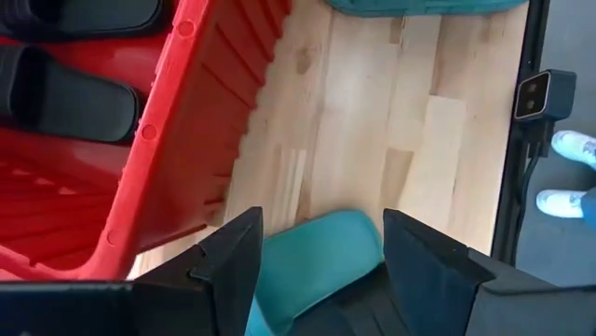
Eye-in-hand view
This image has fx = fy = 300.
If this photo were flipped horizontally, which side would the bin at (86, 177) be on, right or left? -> right
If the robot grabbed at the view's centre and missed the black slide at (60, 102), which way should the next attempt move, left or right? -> left
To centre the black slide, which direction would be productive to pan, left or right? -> left
